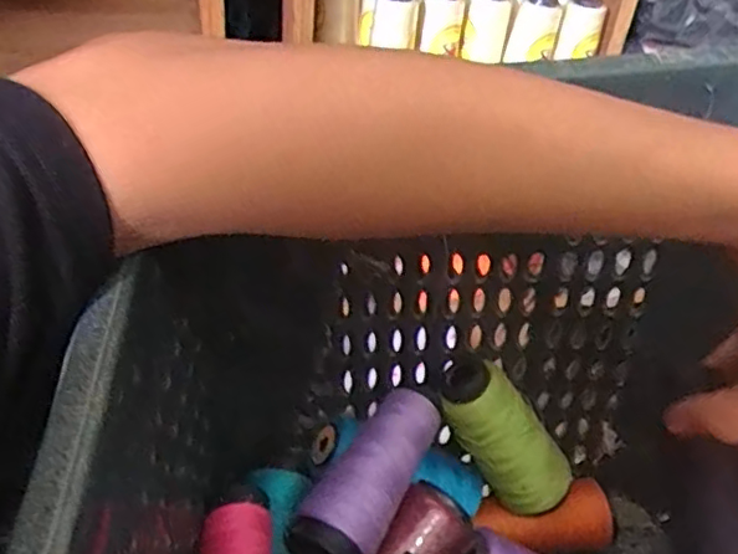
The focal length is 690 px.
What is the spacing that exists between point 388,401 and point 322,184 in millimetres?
228

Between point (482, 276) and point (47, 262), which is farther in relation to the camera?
point (482, 276)

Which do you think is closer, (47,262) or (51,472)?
(51,472)

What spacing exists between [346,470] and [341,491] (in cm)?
1.2

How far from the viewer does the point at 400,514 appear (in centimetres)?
38.3

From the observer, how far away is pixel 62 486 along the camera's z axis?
0.537 feet

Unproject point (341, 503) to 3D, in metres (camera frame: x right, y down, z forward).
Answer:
(-0.015, 0.118, 0.361)

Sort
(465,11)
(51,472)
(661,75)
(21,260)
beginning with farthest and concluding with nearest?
(465,11)
(661,75)
(21,260)
(51,472)

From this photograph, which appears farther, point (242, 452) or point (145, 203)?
point (242, 452)

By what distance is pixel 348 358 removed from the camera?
438mm

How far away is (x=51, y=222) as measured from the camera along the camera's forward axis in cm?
20.2

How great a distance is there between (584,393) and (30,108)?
1.251ft

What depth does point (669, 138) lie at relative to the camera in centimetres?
21.8

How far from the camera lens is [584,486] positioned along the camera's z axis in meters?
0.486

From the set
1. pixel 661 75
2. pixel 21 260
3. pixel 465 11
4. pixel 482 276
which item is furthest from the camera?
pixel 465 11

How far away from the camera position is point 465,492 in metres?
0.448

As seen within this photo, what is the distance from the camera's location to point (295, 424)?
42.6 centimetres

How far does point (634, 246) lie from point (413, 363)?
0.150m

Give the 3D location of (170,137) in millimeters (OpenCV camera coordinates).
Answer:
(-59, -41, 205)

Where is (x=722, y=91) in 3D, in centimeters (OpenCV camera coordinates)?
(17.2, -9.1, 33.8)

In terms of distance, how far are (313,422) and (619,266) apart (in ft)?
0.677

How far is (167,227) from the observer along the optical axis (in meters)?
0.219

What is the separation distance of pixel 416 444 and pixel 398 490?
29 millimetres
